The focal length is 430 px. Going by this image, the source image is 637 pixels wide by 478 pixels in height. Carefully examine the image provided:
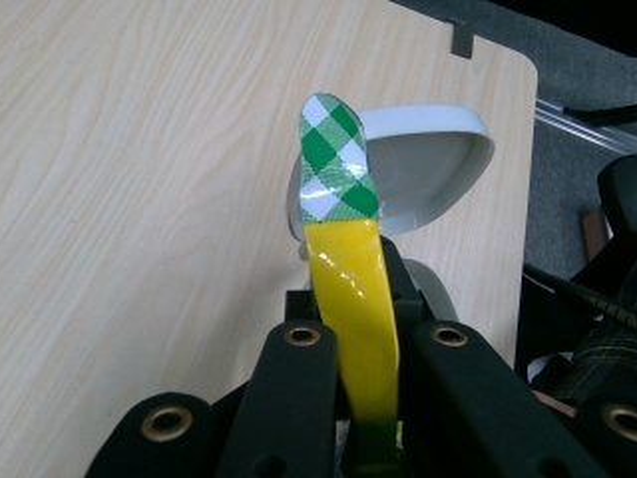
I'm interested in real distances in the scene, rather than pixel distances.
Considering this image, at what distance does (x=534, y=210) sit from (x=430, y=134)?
1175 millimetres

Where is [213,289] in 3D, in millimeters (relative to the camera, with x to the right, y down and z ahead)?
(-69, 34, 285)

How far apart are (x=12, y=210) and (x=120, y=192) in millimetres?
67

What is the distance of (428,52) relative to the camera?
1.371 ft

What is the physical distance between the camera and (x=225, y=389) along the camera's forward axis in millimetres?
262

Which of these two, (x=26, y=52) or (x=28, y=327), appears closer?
(x=28, y=327)

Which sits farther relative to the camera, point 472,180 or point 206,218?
point 206,218

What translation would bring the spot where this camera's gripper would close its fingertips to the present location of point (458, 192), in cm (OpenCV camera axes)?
(5.2, -2.7, 7.2)

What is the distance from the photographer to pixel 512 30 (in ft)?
4.825

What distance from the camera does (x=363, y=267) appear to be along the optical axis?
3.23 inches

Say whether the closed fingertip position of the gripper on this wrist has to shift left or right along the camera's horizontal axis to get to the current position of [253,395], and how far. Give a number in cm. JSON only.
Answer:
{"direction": "left", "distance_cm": 1.6}

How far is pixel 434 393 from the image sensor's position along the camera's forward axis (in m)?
0.064

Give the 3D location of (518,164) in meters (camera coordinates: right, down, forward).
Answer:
(0.177, -0.066, 0.384)

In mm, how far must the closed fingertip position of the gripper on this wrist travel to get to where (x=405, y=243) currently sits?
223

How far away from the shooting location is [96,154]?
30.6 cm

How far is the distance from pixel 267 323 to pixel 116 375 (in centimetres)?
9.5

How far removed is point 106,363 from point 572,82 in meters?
1.632

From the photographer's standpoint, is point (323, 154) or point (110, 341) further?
point (110, 341)

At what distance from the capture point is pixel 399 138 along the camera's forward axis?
15.2cm

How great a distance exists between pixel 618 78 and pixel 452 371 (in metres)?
1.840

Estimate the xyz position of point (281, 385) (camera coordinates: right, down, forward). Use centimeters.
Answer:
(-0.5, 2.1, 6.1)

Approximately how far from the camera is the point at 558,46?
1.489 meters

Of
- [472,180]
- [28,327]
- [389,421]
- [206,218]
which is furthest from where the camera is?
[206,218]

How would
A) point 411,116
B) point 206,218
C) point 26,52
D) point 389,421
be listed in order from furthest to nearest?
point 26,52, point 206,218, point 411,116, point 389,421

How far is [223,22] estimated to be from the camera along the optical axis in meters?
0.379

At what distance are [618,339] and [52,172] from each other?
38.1 centimetres

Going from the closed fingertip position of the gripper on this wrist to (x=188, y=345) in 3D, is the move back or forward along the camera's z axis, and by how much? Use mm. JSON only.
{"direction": "forward", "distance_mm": 154}
